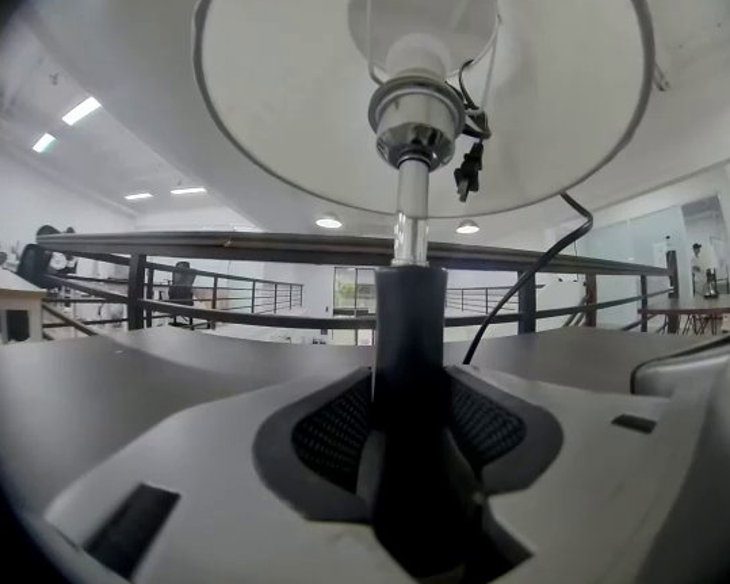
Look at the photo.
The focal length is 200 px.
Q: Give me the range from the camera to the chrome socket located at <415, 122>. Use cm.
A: around 10 cm
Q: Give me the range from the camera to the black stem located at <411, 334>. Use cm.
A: around 10 cm
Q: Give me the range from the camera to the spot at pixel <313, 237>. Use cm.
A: around 53 cm
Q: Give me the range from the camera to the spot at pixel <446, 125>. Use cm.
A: around 10 cm
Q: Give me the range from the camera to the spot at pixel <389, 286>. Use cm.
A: around 10 cm
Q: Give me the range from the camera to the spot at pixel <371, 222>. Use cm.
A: around 512 cm
